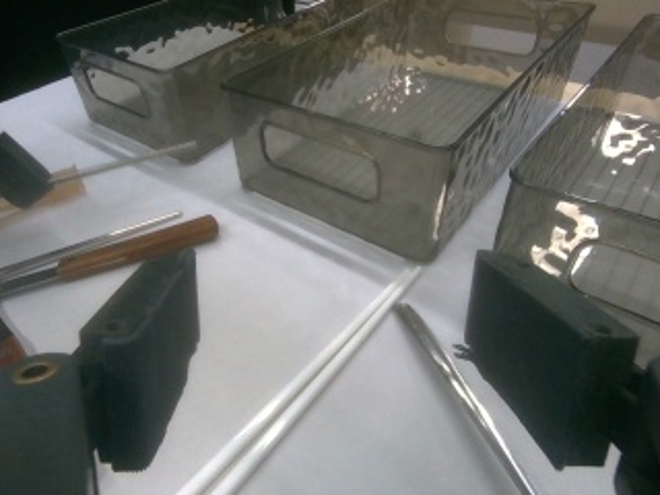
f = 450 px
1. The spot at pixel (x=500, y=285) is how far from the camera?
93 millimeters
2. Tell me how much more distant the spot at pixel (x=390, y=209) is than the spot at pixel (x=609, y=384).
175 millimeters
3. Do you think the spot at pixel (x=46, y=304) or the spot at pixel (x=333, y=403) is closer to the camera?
The spot at pixel (x=333, y=403)
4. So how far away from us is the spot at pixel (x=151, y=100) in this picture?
323 millimeters
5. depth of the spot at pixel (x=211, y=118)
346 millimeters
